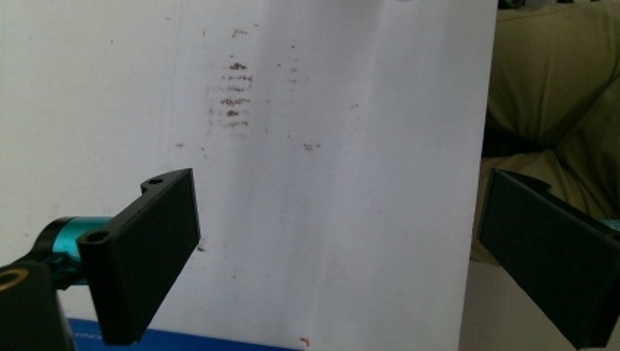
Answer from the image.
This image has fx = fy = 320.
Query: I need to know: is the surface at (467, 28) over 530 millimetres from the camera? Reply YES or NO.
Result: NO
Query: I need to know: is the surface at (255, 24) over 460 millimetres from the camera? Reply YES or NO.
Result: NO
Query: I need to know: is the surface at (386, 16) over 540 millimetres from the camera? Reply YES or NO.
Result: NO
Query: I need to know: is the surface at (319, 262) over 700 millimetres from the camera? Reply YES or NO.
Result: NO
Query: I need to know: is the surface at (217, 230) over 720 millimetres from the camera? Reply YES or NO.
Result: NO
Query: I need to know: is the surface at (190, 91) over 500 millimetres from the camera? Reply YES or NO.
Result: NO
